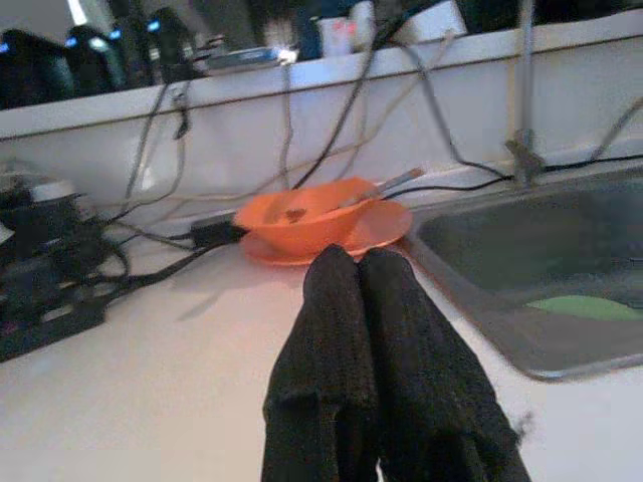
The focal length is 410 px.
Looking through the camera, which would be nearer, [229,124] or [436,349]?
[436,349]

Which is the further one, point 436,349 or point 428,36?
point 428,36

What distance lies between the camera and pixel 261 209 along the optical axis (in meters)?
0.547

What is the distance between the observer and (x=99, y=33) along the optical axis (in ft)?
2.041

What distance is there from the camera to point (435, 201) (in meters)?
0.645

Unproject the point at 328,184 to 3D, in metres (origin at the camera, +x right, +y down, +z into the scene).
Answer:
(0.004, -0.085, 0.578)

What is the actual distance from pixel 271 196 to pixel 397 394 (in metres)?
0.517

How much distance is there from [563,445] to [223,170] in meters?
0.558

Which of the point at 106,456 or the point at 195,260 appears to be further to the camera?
the point at 195,260

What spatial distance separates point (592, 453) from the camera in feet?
0.659

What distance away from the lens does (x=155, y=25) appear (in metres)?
0.604

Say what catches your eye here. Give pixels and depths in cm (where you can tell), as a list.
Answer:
- white counter (152, 373): 32.5 cm
- orange bowl (306, 222)
- matching orange plate (377, 227): 53.4 cm

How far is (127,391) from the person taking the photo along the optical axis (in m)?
0.307

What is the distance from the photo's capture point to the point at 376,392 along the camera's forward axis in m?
0.060

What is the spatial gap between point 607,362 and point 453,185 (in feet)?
1.471

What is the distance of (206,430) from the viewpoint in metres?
0.256

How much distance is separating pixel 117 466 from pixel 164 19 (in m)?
0.601

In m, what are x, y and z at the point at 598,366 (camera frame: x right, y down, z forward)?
(0.169, 0.075, 0.249)
